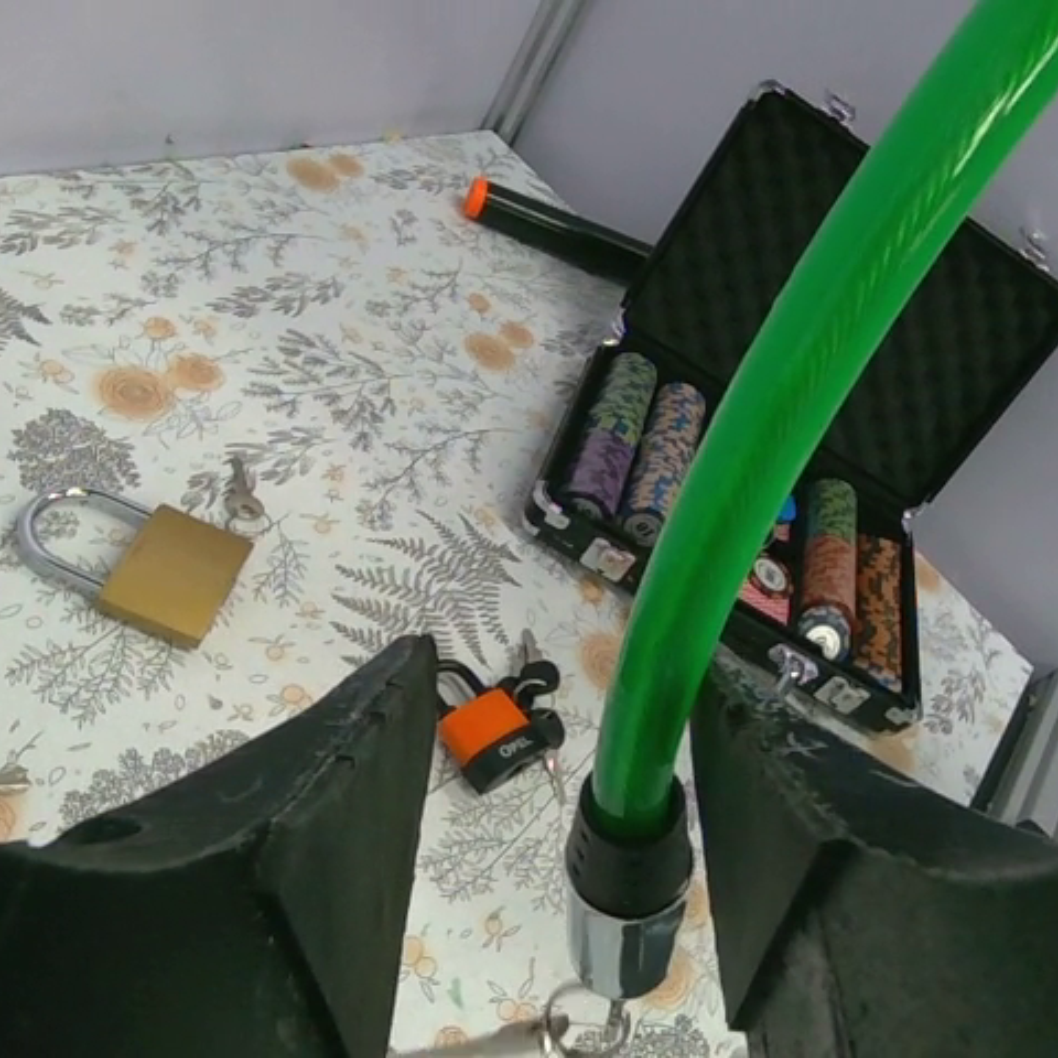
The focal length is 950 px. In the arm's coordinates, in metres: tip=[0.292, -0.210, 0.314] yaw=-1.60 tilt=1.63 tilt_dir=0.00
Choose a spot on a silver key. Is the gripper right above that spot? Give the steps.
Silver key: pixel (239, 497)
Spot straight below the gripper: (556, 658)
Gap right in the image ≈ -0.051 m
Gap up in the image ≈ 0.284 m
Image right, in the arm's axes = (cos(yaw), sin(yaw)) = (cos(-1.60), sin(-1.60)) = (-0.029, -1.000)
Image up, in the arm's axes = (-sin(yaw), cos(yaw)) = (1.000, -0.029)
Move = gap right · image right + gap up · image up = -0.051 · (-0.029, -1.000) + 0.284 · (1.000, -0.029) = (0.285, 0.043) m
Goal = tip + move = (0.292, -0.210) + (0.285, 0.043) = (0.577, -0.167) m
Length of the move = √(0.285² + 0.043²) = 0.288 m
Lined up (within 0.02 m)? 0.288 ≥ 0.02, so no
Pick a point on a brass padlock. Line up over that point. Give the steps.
Brass padlock: pixel (166, 585)
Spot straight below the gripper: (556, 658)
Gap right in the image ≈ -0.069 m
Gap up in the image ≈ 0.203 m
Image right, in the arm's axes = (cos(yaw), sin(yaw)) = (cos(-1.60), sin(-1.60)) = (-0.029, -1.000)
Image up, in the arm's axes = (-sin(yaw), cos(yaw)) = (1.000, -0.029)
Move = gap right · image right + gap up · image up = -0.069 · (-0.029, -1.000) + 0.203 · (1.000, -0.029) = (0.205, 0.063) m
Goal = tip + move = (0.292, -0.210) + (0.205, 0.063) = (0.497, -0.147) m
Length of the move = √(0.205² + 0.063²) = 0.214 m
Lined up before moving (within 0.02 m)? 0.214 ≥ 0.02, so no
